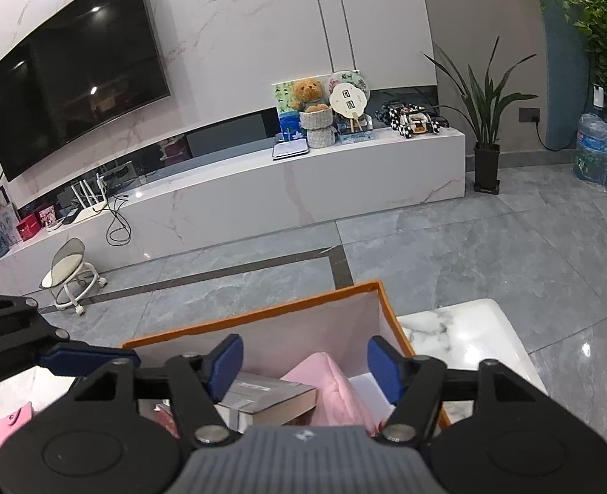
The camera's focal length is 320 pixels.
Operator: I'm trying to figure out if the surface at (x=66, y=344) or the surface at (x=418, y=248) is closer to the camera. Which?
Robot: The surface at (x=66, y=344)
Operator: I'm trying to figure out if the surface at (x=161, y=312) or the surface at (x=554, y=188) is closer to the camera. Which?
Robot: The surface at (x=161, y=312)
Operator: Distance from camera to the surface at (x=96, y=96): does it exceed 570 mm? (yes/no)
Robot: Yes
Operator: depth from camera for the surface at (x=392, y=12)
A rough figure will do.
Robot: 1093 mm
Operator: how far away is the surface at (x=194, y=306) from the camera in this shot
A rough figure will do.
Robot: 1065 mm
